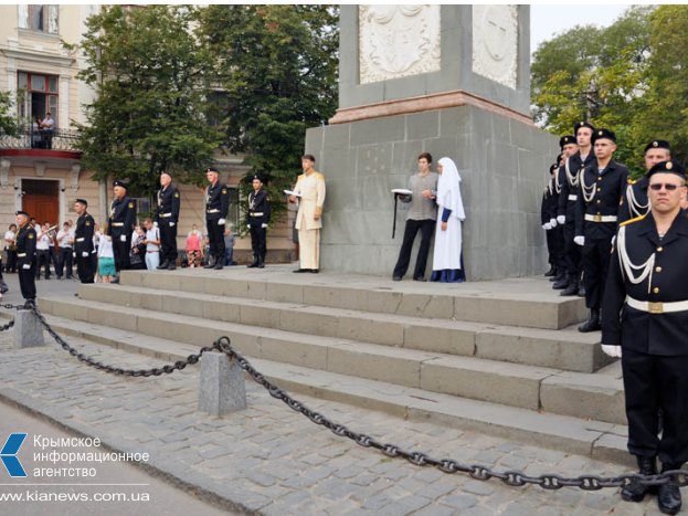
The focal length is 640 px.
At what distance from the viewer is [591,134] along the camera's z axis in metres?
6.68

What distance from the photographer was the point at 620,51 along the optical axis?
109ft

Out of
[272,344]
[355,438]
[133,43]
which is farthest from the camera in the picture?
[133,43]

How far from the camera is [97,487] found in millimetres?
4424

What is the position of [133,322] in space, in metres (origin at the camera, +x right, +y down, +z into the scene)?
(-3.26, 0.99, 9.85)

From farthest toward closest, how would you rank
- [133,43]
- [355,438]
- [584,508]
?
1. [133,43]
2. [355,438]
3. [584,508]

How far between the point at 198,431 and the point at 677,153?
2777 cm

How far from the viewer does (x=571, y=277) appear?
7.30m

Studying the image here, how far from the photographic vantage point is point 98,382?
7.15 meters

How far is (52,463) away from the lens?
192 inches

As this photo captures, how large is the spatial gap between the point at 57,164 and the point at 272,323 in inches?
904

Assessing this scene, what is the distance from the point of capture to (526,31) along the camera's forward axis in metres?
10.9

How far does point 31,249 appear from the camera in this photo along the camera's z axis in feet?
44.0

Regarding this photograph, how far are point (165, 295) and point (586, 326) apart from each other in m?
6.53

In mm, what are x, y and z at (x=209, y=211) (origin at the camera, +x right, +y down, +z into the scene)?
(-2722, -937, 12873)

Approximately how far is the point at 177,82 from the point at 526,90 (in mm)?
20008

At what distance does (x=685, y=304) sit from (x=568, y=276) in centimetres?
361

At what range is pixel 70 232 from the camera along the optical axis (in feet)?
75.5

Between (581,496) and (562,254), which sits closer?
(581,496)

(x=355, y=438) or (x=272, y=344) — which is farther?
(x=272, y=344)

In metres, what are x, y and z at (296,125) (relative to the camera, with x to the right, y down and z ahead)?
(-1.96, -5.47, 26.28)

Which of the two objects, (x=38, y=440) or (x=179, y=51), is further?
(x=179, y=51)

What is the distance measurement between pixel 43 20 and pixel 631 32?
32.5 meters
